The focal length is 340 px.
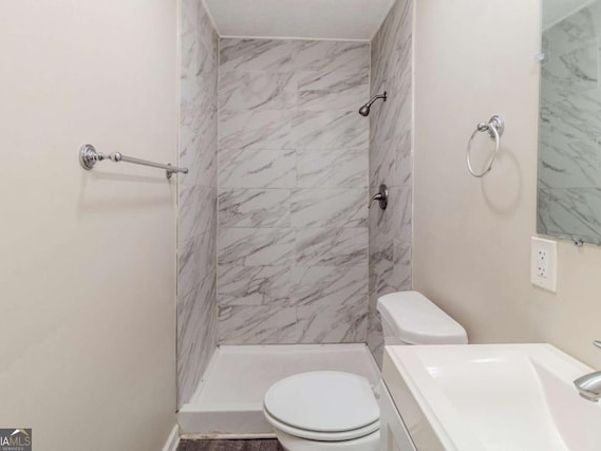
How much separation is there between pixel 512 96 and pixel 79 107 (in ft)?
3.87

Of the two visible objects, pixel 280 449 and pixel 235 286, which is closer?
pixel 280 449

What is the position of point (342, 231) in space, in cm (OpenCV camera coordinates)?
(32, 5, 257)

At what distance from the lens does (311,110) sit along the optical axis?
253 centimetres

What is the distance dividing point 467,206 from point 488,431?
76 centimetres

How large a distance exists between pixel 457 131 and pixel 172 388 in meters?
1.70

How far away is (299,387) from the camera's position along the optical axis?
1407 millimetres

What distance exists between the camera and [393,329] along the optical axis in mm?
1211

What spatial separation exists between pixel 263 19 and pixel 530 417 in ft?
7.97

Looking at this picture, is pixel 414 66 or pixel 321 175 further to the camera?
pixel 321 175

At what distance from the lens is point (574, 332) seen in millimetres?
758

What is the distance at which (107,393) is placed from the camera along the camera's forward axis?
1044 mm

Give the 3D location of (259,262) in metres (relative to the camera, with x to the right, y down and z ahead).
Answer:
(-0.31, 0.28, 2.56)

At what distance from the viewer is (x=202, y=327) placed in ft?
6.93

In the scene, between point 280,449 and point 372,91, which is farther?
point 372,91

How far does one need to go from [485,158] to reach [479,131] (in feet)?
0.31

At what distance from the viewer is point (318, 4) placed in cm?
204

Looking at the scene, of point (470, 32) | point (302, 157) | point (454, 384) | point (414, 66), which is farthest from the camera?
point (302, 157)

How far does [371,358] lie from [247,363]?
2.86 ft

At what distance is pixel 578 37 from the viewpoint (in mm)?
751

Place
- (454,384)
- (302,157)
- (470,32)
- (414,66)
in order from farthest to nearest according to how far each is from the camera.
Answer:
1. (302,157)
2. (414,66)
3. (470,32)
4. (454,384)

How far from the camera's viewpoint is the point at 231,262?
2549 mm

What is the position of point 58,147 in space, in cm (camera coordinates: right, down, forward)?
(-58, -19, 81)
